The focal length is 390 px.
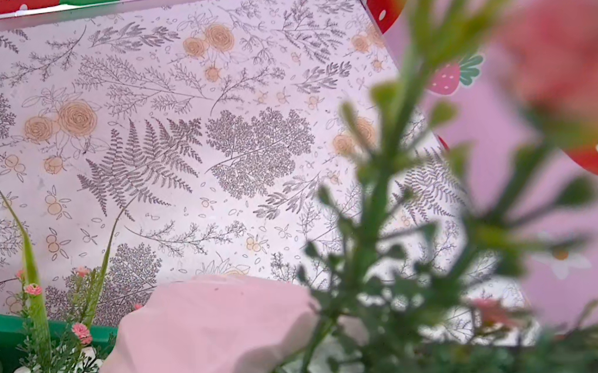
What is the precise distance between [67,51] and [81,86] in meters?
0.043

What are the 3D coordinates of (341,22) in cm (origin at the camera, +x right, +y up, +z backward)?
(5.0, 21.5, -63.3)

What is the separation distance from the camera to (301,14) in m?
0.597

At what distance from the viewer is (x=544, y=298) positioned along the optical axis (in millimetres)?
635

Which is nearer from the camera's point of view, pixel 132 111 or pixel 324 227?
pixel 132 111

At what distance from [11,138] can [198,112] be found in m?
0.201

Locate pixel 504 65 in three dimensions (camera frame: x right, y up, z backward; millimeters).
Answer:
(252, 141, -628)

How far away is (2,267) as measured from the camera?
29.0cm

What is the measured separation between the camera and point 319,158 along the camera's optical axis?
0.516 meters

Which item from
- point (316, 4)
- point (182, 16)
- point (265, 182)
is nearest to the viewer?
point (265, 182)

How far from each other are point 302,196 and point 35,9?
37.0cm

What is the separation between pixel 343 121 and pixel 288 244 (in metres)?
0.180

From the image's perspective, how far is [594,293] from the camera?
23.41 inches

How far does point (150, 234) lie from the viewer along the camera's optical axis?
370 mm

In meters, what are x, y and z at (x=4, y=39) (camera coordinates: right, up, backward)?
(-0.306, 0.148, -0.369)

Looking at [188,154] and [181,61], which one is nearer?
[188,154]

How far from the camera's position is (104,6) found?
0.454 m

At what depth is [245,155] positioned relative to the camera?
463 mm

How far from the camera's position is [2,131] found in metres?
0.334

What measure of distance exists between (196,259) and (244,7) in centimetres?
33.3

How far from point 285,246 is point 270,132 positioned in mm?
134

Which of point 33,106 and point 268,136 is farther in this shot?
point 268,136

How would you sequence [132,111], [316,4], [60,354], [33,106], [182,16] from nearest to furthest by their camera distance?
[60,354] → [33,106] → [132,111] → [182,16] → [316,4]
